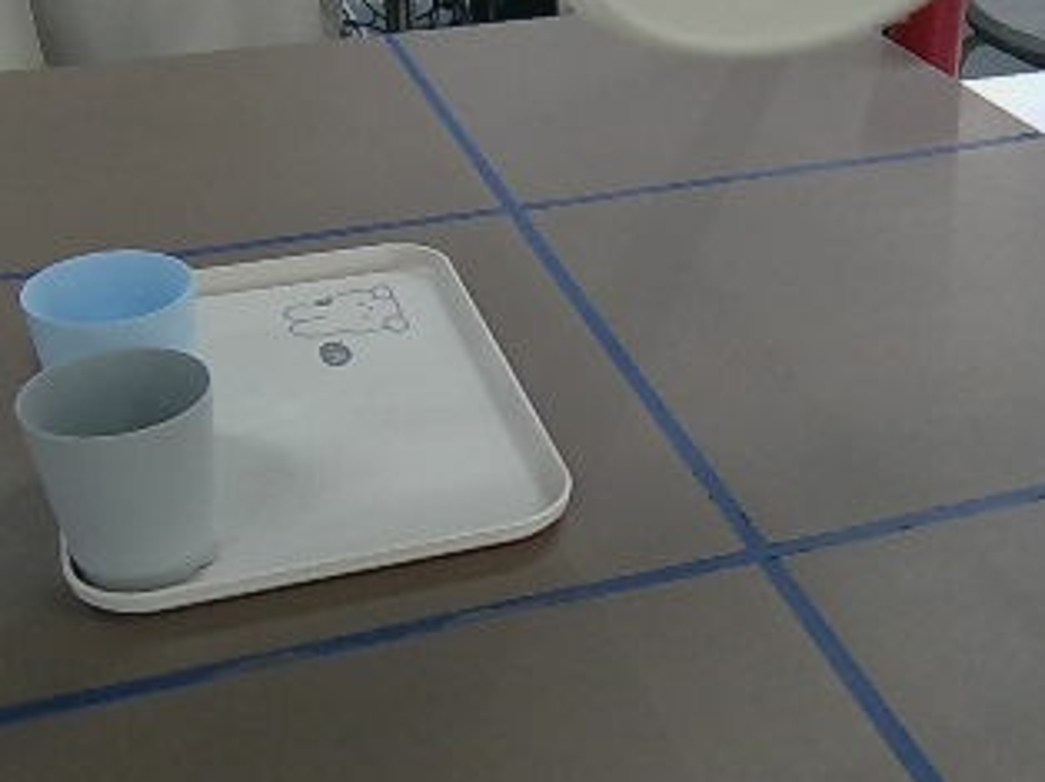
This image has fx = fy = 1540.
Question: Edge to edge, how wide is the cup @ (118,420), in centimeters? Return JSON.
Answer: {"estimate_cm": 6.6}

